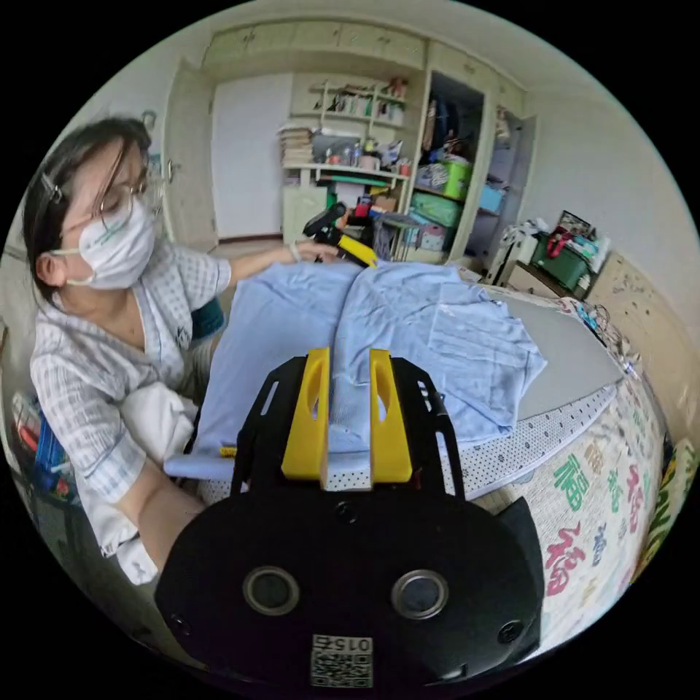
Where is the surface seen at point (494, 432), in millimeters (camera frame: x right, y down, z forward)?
(233, 125, 270)

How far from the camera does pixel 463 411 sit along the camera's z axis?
0.965 feet

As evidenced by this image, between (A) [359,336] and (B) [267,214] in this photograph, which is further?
(B) [267,214]

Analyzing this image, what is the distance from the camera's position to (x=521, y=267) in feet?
4.90

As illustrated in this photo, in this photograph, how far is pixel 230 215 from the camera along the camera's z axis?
2.23m

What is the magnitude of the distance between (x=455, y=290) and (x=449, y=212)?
2.35 metres

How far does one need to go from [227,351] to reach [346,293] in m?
0.30

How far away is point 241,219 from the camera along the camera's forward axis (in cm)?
230.8

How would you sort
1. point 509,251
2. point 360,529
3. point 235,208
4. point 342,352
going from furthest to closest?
point 235,208 → point 509,251 → point 342,352 → point 360,529

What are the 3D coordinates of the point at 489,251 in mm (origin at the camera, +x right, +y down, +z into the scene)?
(2125, -1577, 2484)

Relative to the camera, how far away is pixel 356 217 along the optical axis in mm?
2427

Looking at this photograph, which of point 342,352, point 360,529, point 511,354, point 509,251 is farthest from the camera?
point 509,251

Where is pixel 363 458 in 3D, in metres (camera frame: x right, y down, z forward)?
(0.016, 0.127, 0.236)

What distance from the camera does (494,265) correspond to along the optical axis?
1.93m

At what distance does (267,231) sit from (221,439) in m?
3.14

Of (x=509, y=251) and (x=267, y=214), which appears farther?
(x=267, y=214)

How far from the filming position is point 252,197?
2.12 meters

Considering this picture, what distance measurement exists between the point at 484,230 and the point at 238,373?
361.6 centimetres

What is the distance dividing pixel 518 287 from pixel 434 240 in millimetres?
1375

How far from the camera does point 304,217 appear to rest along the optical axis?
6.623ft

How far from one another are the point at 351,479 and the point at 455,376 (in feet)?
0.82

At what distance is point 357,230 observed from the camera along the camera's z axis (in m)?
2.68

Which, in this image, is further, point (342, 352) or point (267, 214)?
point (267, 214)
